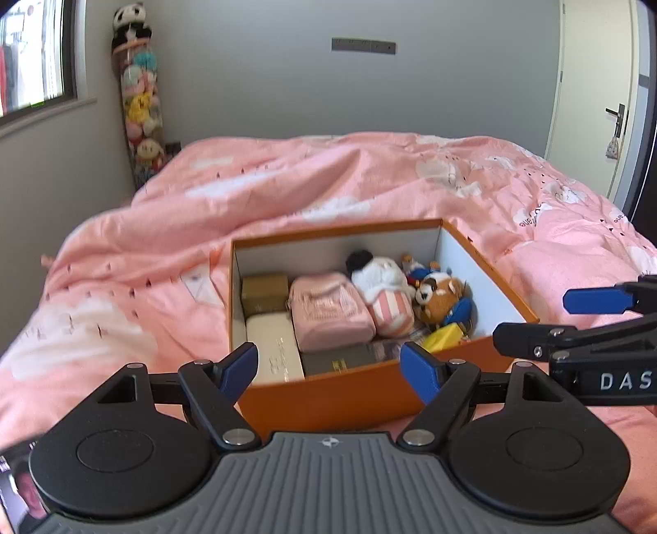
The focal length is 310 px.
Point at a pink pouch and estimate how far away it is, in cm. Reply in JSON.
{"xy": [331, 316], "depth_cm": 34.4}
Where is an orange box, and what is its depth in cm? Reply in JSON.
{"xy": [370, 395], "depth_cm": 24.4}
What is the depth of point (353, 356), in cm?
32.5
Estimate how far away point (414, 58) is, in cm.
162.6
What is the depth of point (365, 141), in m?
1.04
